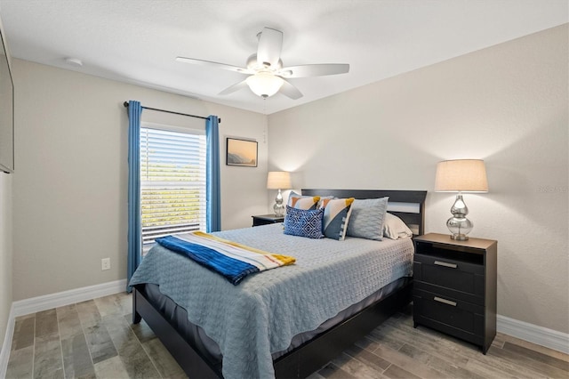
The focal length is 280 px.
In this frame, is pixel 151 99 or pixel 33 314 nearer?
pixel 33 314

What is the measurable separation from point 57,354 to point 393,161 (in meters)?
3.51

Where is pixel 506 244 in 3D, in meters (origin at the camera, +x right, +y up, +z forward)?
(1.94, -0.48, 2.42)

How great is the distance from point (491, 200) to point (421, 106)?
1157 millimetres

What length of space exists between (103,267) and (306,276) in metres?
2.72

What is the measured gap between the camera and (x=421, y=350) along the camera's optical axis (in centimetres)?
213

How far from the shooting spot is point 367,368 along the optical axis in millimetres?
1913

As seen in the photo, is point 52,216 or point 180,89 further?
point 180,89

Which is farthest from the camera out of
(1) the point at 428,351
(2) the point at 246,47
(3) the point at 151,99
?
(3) the point at 151,99

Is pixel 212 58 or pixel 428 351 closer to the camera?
pixel 428 351

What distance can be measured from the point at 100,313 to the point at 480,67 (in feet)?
14.2

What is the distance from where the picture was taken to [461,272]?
2.23 meters

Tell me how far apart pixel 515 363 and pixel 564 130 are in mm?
1794

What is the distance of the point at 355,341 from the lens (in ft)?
6.67

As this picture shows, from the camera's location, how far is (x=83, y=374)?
1.84m

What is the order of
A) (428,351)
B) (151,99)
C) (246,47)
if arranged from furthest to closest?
(151,99)
(246,47)
(428,351)

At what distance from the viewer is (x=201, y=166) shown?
4070mm

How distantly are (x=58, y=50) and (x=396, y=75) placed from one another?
340cm

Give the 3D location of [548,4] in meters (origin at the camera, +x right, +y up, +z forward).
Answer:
(1.83, 1.28, 1.92)

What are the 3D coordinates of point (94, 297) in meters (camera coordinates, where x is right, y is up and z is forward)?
(-2.12, -1.21, 3.10)

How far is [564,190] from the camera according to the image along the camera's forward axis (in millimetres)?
2158

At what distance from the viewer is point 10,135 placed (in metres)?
2.06

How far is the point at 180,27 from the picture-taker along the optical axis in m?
2.21
